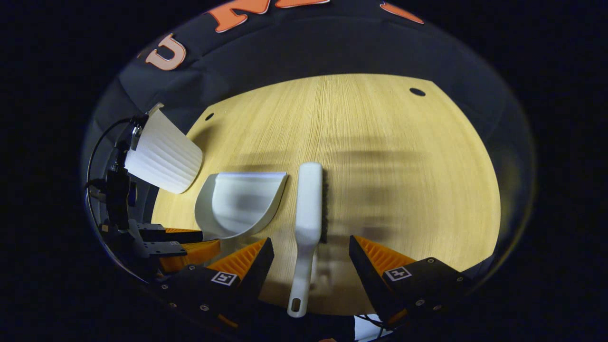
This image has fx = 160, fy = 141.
How far into the scene is the small broom at column 308, row 204, counting from the camera, in meters? Tell me briefly.

About 0.189 meters.

How far into the scene is pixel column 354, row 280, counting from the camera, in meters? Tell me briefly.

About 0.158 meters.

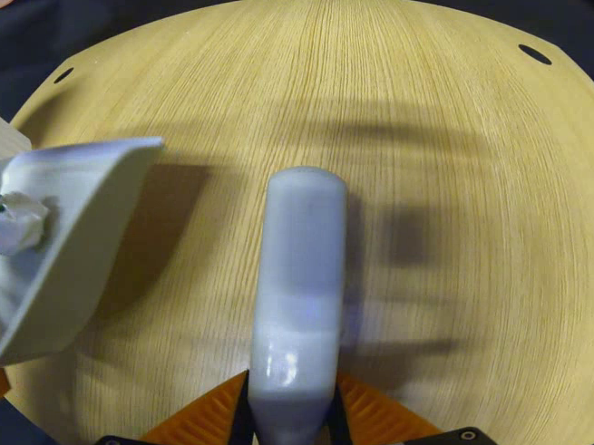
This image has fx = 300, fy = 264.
How far into the scene is the broom at column 297, row 281, counting from the camera, in meters? Tell me briefly.

About 0.107 meters.

How far into the scene is the desktop at column 468, row 236, counting from the camera, in meters? Tell me briefly.

About 0.151 meters.

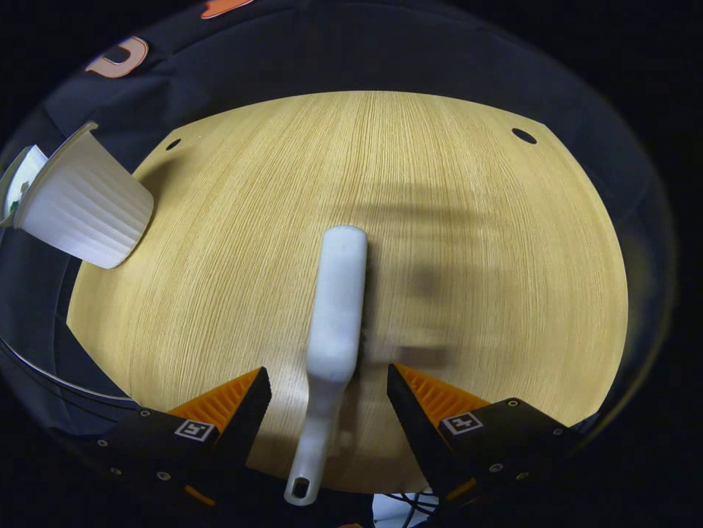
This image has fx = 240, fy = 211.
How far into the scene is the broom at column 334, row 323, counting from the camera, in meters? Tell me briefly.

About 0.149 meters.

How far into the scene is pixel column 250, row 345, counting from the camera, in meters? Tell me briefly.

About 0.185 meters.

